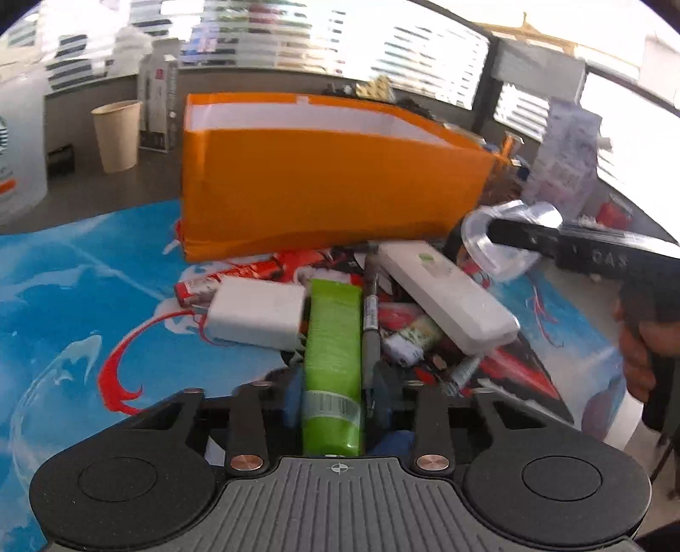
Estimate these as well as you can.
<question>the camera and the point at (169,375) more than 0.09 metres apart?</question>
<answer>yep</answer>
<question>Report the depth value at the point at (513,69).</question>
<answer>approximately 0.516 metres</answer>
<question>Let me know whether the point at (543,238) is farther from the camera than 0.09 metres.</question>
<answer>yep</answer>
<question>Calculate the distance from the point at (304,201) to the point at (265,54).</question>
<answer>approximately 0.394 metres</answer>
<question>Give me the range from the camera to the point at (304,201).</question>
<answer>approximately 0.227 metres</answer>
<question>Checking: how far is the point at (265,54) from my camera right now?</question>
<answer>approximately 0.411 metres</answer>
<question>Based on this photo, what's the distance between the point at (213,237) and the point at (513,69)?</question>
<answer>approximately 0.749 metres</answer>
<question>Estimate the true distance between the point at (543,238) and the point at (169,375).</question>
<answer>approximately 0.227 metres</answer>
